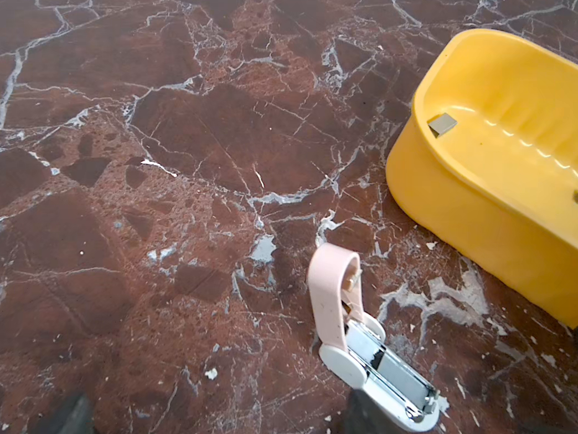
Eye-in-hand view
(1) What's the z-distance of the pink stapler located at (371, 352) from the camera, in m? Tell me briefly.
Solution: The distance between the lens and the pink stapler located at (371, 352) is 0.213 m.
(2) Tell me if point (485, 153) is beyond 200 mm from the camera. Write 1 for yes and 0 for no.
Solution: 1
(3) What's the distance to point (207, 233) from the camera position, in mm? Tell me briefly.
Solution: The z-distance from the camera to point (207, 233) is 239 mm.
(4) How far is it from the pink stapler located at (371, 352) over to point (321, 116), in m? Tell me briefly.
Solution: distance from the pink stapler located at (371, 352) to point (321, 116) is roughly 0.181 m
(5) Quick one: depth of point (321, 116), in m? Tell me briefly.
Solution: The depth of point (321, 116) is 0.320 m.
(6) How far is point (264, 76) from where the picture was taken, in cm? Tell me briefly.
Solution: Point (264, 76) sits 32.6 cm from the camera.
